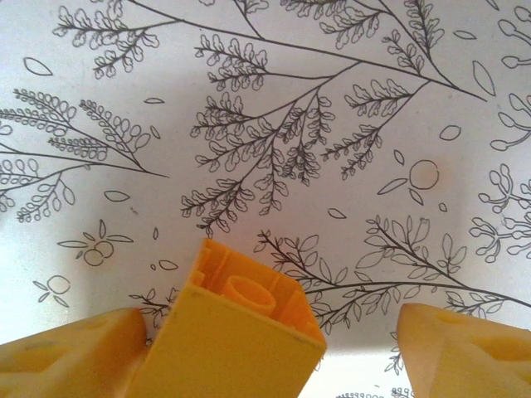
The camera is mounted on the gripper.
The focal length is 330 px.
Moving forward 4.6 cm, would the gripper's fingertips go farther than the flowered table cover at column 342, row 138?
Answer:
yes
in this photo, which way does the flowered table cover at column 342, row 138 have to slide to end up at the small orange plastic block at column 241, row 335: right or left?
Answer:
left
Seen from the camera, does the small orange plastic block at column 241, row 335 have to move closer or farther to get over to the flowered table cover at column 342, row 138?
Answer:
farther
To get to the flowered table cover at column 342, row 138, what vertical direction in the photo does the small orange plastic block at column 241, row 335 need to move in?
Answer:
up
